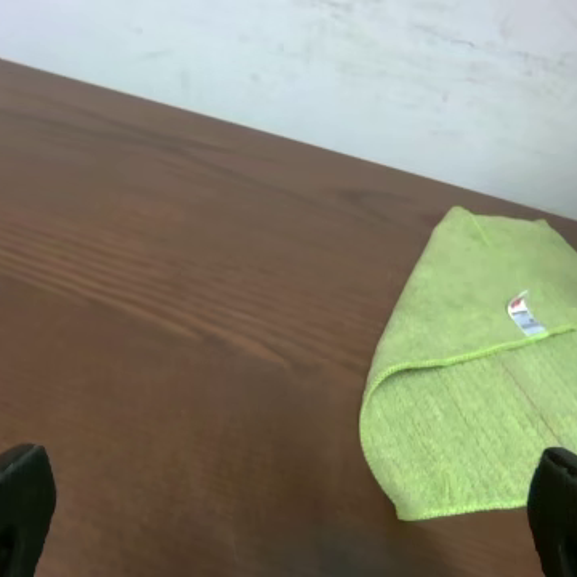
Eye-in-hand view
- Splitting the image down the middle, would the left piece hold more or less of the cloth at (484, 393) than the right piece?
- less
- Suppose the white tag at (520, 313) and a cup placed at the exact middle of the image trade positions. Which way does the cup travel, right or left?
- right
